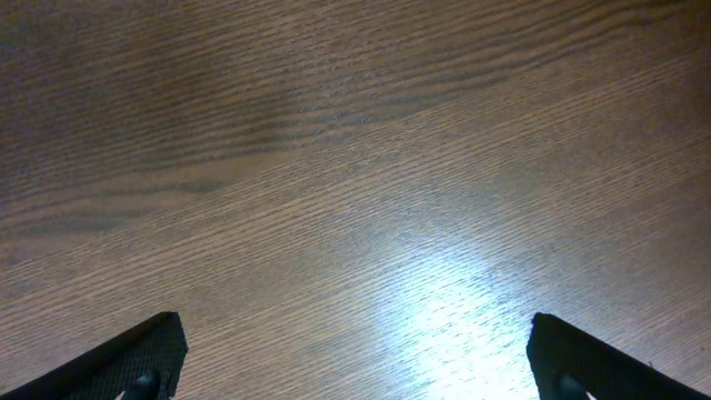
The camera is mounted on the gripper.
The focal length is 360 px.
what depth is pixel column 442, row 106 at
0.197 m or so.
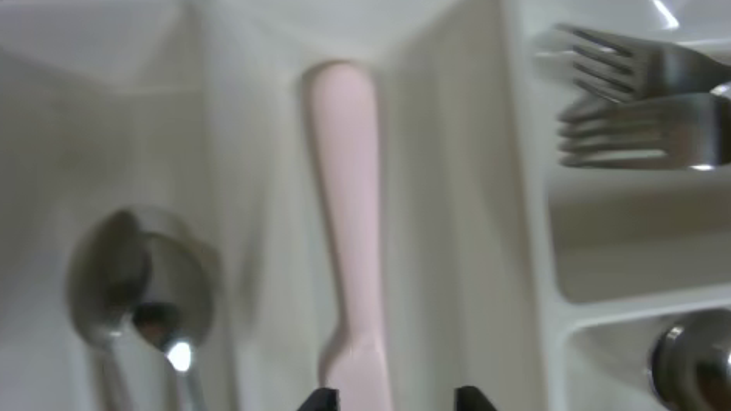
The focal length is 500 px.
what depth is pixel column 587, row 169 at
0.181 m or so.
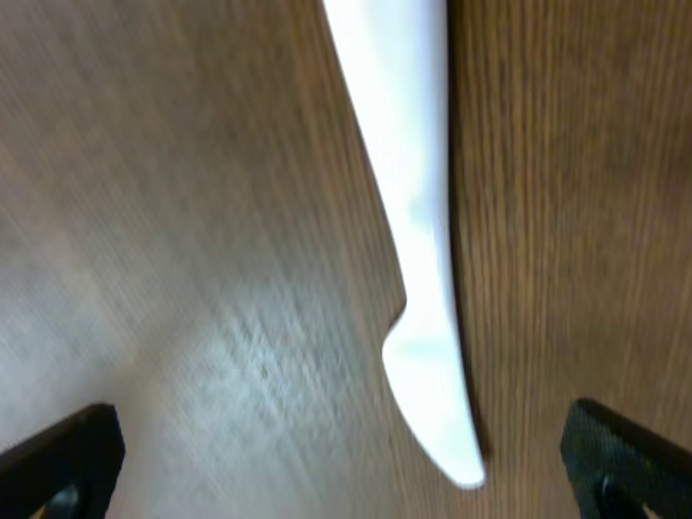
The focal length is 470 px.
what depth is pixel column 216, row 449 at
0.173 m or so.
